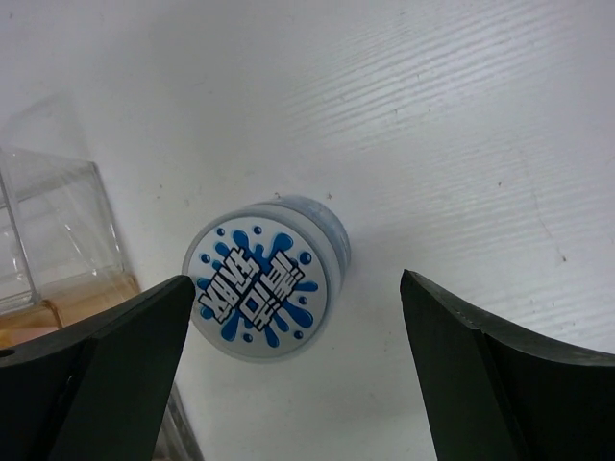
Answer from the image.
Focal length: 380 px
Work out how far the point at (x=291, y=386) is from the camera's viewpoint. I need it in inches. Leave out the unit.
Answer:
9.1
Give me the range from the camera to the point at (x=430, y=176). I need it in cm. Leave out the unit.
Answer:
19.7
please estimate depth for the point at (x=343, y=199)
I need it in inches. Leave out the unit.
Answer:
8.1
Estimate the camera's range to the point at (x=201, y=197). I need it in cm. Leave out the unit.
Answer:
22.2
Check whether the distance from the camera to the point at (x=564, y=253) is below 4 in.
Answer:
No
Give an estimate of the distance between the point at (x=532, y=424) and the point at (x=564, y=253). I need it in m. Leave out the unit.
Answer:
0.160
